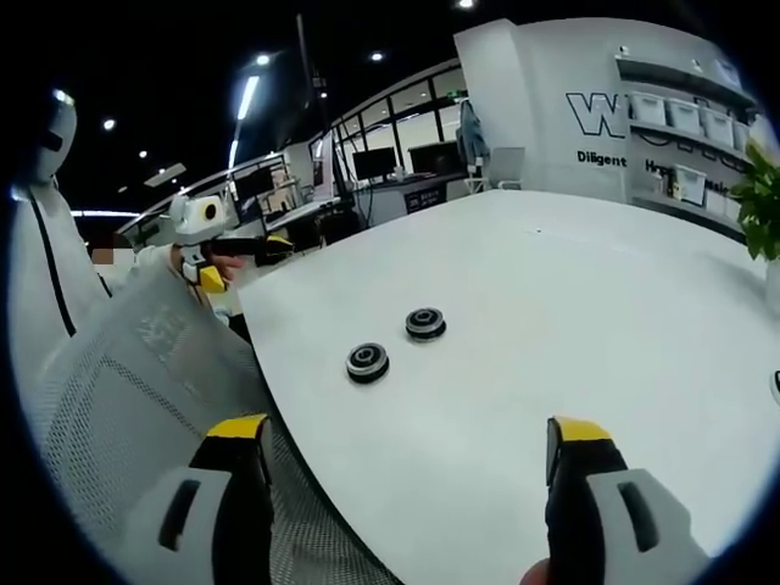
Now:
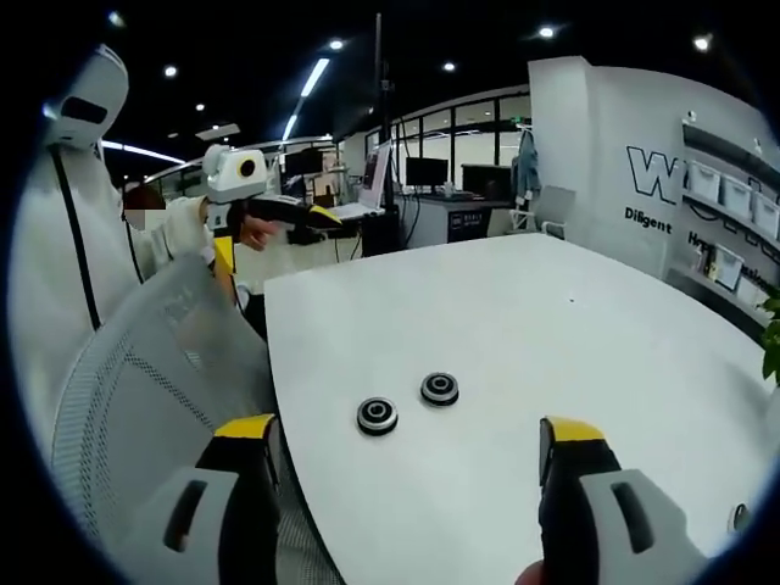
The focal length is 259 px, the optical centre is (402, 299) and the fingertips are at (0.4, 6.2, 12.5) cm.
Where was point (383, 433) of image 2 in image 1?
[374, 378]
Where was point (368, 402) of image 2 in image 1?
[355, 350]
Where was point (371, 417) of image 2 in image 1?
[360, 362]
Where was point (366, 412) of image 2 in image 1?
[354, 359]
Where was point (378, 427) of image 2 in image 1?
[368, 371]
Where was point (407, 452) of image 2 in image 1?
[401, 393]
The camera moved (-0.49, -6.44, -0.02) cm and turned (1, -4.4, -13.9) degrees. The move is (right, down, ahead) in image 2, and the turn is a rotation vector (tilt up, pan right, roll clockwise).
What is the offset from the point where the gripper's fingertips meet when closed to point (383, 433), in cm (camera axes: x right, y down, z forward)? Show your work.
Match in image 1: (374, 378)
Lens distortion: too large to triangulate
Estimated depth ~ 23.9 cm
Right of the camera ~ -2.0 cm
Down from the camera ~ 13.7 cm
From the fingertips = (right, down, depth) - fingertips = (-2.0, 13.7, 23.9) - (0.4, 6.2, 12.5) = (-2.4, 7.5, 11.4) cm
Between the fingers? no
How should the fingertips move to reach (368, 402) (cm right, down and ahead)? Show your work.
Match in image 1: (355, 350)
Lens distortion: too large to triangulate
Estimated depth ~ 26.0 cm
Right of the camera ~ -3.6 cm
Down from the camera ~ 11.0 cm
From the fingertips = (right, down, depth) - fingertips = (-3.6, 11.0, 26.0) - (0.4, 6.2, 12.5) = (-4.0, 4.8, 13.5) cm
Between the fingers? no
